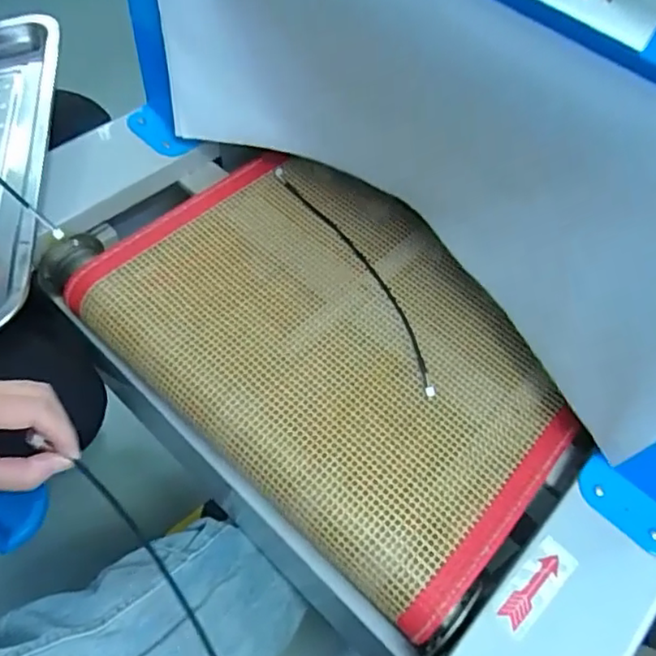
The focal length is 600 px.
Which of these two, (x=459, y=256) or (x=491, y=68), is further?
(x=459, y=256)

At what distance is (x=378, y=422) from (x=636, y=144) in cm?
26.0

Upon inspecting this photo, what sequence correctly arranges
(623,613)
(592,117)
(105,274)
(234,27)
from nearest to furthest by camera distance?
1. (592,117)
2. (623,613)
3. (234,27)
4. (105,274)

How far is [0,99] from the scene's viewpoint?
60.6 cm

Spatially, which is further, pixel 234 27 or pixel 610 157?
pixel 234 27

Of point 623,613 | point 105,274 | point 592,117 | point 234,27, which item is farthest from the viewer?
point 105,274

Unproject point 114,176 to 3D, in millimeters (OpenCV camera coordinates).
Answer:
(-195, -139, 555)

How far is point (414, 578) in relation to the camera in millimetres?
402

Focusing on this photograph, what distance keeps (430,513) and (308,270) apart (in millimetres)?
229

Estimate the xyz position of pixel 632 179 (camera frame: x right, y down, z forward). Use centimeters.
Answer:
(16.4, -8.0, 32.2)

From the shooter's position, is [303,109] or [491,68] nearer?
[491,68]

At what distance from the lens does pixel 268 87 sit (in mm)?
499

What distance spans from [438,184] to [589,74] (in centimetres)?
18.7

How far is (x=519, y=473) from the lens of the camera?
1.458 feet

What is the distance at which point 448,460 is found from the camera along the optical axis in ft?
1.482

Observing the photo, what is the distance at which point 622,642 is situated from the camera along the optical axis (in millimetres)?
378

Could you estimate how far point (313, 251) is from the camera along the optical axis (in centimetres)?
54.7

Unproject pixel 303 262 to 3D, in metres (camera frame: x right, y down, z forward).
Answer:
(-0.022, -0.058, 0.538)

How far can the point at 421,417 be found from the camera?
469 mm

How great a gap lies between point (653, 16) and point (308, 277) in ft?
1.079

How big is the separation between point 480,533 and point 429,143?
28.3 centimetres

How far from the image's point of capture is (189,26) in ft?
1.604

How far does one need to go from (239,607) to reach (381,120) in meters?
0.423
